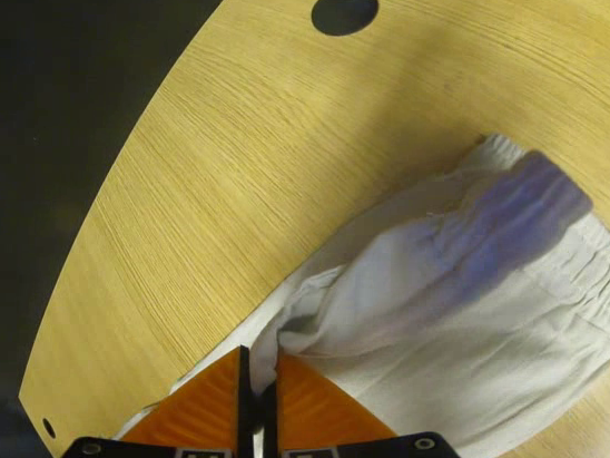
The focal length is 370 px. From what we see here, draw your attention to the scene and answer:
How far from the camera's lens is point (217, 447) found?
0.076 m

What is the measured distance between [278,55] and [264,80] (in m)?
0.026

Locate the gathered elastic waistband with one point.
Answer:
[592, 256]

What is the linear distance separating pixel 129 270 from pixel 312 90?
0.779 feet

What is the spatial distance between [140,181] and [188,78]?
0.387ft

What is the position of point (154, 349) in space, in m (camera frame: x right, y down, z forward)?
(-0.127, 0.123, 0.277)

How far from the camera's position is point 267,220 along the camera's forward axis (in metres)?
0.234

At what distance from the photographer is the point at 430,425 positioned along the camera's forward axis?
0.162 metres

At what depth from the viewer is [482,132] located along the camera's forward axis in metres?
0.174

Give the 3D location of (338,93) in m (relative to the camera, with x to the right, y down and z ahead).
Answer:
(0.025, -0.099, 0.216)

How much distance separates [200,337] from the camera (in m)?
0.252

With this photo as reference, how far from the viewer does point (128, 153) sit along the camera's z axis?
31.6cm

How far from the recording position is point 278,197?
9.13 inches

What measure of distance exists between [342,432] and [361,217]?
136mm

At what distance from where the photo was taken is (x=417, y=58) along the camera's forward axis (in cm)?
19.2

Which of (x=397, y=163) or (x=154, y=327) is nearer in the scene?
(x=397, y=163)

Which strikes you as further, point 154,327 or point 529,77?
point 154,327

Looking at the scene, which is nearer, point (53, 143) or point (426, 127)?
point (426, 127)
